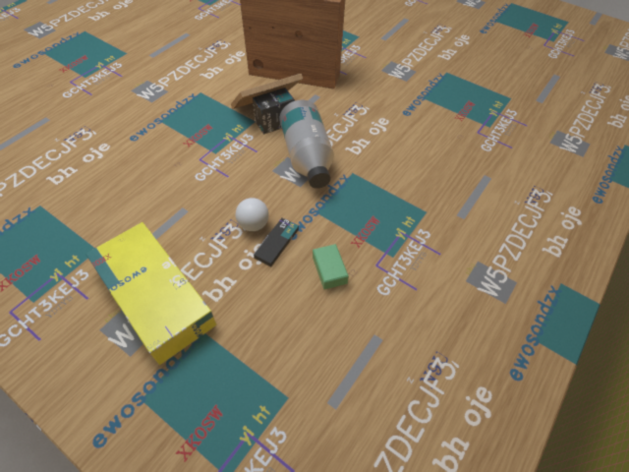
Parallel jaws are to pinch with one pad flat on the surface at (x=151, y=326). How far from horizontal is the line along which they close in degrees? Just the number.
90
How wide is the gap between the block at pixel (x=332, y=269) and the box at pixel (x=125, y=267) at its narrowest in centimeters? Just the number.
13.1
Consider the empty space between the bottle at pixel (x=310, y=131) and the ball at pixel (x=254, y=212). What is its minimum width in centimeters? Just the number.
6.7
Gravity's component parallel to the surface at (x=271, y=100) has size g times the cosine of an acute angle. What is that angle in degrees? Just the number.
89
